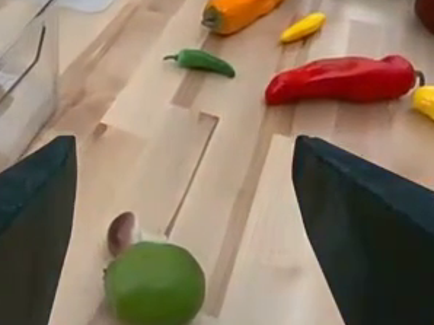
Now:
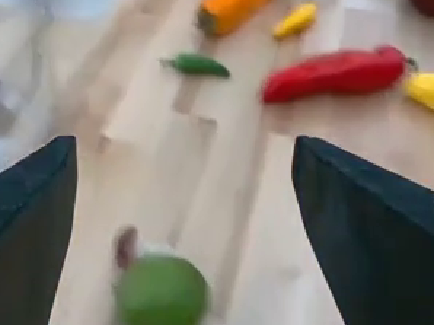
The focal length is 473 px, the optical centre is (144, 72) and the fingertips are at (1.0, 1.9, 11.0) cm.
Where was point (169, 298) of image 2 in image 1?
[163, 284]
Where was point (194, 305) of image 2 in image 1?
[189, 295]
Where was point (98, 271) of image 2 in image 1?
[89, 254]
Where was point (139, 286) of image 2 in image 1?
[131, 271]
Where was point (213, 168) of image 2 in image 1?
[212, 162]
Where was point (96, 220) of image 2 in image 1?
[91, 204]
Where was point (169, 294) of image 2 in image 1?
[163, 281]
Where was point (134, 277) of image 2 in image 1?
[127, 262]
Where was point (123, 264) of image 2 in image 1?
[115, 249]
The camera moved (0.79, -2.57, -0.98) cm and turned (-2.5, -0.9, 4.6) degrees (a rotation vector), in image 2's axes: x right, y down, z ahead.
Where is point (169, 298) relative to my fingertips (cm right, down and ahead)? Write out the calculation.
Same point in image 1: (163, 284)
Lens distortion: small
Corrected for the turn = (163, 284) rotated by (2.5, 0.9, -4.6) degrees = (186, 257)
Parallax in y = 257 - 298 = -41 px
Pixels from centre = 257 - 72 = 185 px
Depth = (focal length * move down - pixels from centre * move ahead) / parallax = (473 * (-2.57) - 185 * (-0.98)) / (-41) = (-1215.61 - (-181.3)) / (-41) = -1034.31 / (-41) = 25.2 cm
Right of the camera = (x - centre x) * depth / focal length = (169 - 144) * 25.2 / 473 = 1.3 cm
Down from the camera = (y - centre y) * depth / focal length = (298 - 72) * 25.2 / 473 = 12.0 cm
From the fingertips = (right, down, depth) - fingertips = (1.3, 12.0, 25.2) - (1.0, 1.9, 11.0) = (0.3, 10.1, 14.2) cm
Would closing now pinch that exact spot? no
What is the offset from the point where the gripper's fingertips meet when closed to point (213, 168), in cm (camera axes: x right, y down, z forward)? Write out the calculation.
Same point in image 1: (212, 162)
Lens distortion: small
Corrected for the turn = (212, 162) rotated by (2.5, 0.9, -4.6) degrees = (225, 135)
Parallax in y = 135 - 168 = -33 px
Pixels from centre = 135 - 72 = 63 px
Depth = (focal length * move down - pixels from centre * move ahead) / parallax = (473 * (-2.57) - 63 * (-0.98)) / (-33) = (-1215.61 - (-61.74)) / (-33) = -1153.87 / (-33) = 35.0 cm
Right of the camera = (x - centre x) * depth / focal length = (213 - 144) * 35.0 / 473 = 5.1 cm
Down from the camera = (y - centre y) * depth / focal length = (168 - 72) * 35.0 / 473 = 7.1 cm
From the fingertips = (right, down, depth) - fingertips = (5.1, 7.1, 35.0) - (1.0, 1.9, 11.0) = (4.1, 5.2, 24.0) cm
Would closing now pinch that exact spot? no
